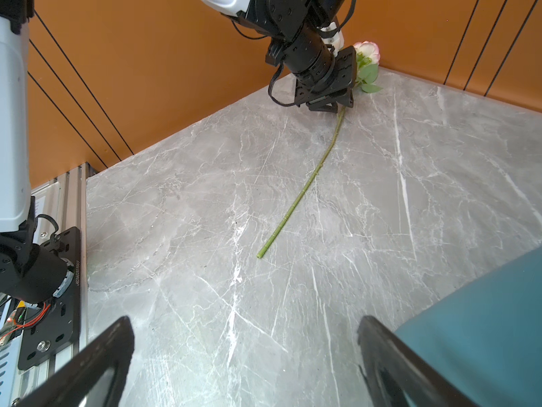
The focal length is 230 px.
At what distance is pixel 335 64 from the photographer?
369 mm

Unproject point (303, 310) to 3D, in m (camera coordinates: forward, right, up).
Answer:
(0.262, 0.034, -0.111)

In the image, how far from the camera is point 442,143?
387 millimetres

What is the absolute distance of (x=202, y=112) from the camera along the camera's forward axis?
610mm

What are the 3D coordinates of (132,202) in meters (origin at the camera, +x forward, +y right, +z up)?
(0.404, -0.263, 0.002)

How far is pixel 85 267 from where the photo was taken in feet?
1.090

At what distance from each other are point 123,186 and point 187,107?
10.38 inches

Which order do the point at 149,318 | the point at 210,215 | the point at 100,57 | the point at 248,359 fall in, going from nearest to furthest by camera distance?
the point at 248,359
the point at 149,318
the point at 210,215
the point at 100,57

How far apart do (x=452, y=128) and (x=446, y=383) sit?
1.467ft

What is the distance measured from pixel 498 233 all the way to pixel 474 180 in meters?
0.078

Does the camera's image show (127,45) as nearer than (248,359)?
No

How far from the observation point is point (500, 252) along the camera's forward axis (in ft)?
0.912

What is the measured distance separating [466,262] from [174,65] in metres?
0.616

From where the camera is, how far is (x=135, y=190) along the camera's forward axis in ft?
1.391

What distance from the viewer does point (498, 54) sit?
0.431 m

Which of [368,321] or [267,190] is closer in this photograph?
[368,321]

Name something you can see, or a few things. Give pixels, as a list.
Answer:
- teal vase [508, 317]

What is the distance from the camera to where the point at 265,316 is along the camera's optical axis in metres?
0.263
